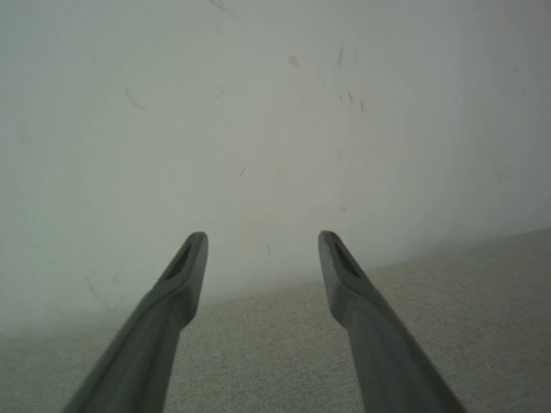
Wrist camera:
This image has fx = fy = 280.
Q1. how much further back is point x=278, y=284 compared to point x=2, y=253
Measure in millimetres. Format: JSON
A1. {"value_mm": 138}

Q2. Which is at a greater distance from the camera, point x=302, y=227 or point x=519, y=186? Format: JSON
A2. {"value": "point x=519, y=186"}

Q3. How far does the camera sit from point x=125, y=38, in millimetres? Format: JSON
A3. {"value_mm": 291}

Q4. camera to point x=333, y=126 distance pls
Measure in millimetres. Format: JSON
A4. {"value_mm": 398}

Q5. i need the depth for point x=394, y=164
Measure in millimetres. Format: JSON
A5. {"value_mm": 454}

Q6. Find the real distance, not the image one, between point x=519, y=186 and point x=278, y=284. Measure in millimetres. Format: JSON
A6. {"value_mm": 528}

